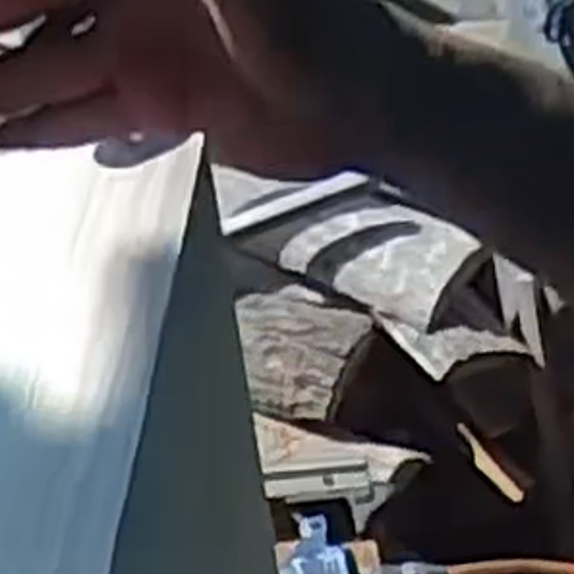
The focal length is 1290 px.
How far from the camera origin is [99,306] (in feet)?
1.121

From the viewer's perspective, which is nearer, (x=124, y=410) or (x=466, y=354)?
(x=124, y=410)

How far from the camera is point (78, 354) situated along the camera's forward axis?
32.5 cm

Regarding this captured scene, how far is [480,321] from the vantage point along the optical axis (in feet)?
3.950

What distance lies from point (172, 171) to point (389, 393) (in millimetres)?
846

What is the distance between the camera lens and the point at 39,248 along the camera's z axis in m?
0.360

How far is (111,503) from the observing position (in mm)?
284

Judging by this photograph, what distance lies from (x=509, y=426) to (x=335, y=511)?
0.411 meters

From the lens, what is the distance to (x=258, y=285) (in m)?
1.285

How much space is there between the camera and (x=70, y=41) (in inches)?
16.83

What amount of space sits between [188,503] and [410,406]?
1.092 ft

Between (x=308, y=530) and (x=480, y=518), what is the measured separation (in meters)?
0.453

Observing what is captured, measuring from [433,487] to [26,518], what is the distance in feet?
3.293

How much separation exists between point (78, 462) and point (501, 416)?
3.261 ft

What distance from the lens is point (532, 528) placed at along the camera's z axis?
1.294 meters

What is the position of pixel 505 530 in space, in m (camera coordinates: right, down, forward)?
(0.219, 0.244, 1.286)

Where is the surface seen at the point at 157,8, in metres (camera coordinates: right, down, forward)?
(-0.041, -0.088, 0.417)

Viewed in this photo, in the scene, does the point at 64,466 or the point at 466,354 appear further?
the point at 466,354

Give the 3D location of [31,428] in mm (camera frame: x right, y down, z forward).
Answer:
(-61, 34, 305)

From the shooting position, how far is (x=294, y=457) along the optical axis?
1179 millimetres
